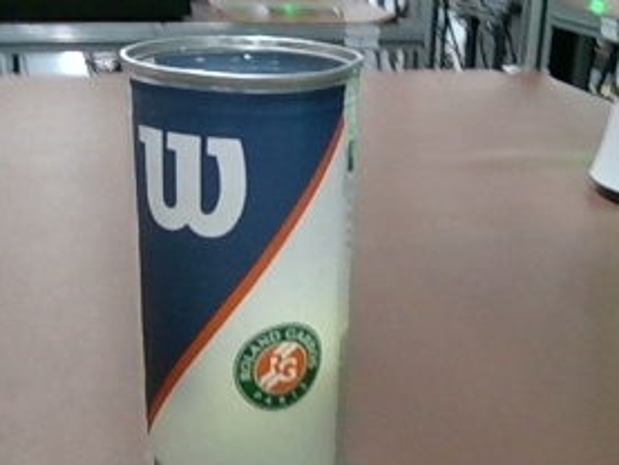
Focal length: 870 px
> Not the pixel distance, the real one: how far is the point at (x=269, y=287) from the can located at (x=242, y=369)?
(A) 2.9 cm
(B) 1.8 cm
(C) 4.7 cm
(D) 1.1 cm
(A)
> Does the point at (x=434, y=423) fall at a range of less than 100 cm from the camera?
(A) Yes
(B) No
(A)
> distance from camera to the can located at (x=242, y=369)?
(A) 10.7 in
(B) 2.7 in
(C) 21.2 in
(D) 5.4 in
(A)
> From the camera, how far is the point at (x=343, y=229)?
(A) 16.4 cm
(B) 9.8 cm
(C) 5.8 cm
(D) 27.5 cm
(D)
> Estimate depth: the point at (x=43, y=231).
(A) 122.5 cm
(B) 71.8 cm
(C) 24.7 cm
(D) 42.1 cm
(B)
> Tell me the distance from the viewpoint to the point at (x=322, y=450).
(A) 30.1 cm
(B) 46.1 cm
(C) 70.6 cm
(A)
